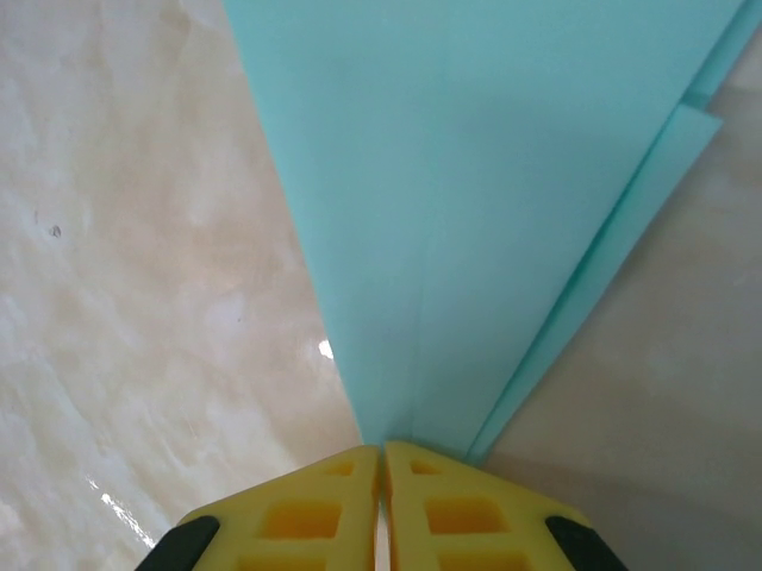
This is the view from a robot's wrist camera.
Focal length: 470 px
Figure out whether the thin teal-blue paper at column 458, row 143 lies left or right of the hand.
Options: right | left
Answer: right
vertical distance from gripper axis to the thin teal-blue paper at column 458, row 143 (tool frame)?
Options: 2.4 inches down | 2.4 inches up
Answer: 2.4 inches up
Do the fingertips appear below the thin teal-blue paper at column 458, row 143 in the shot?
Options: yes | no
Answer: yes
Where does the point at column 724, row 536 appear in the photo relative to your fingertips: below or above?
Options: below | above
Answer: below
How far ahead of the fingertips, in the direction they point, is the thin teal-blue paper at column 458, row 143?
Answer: 0.4 inches
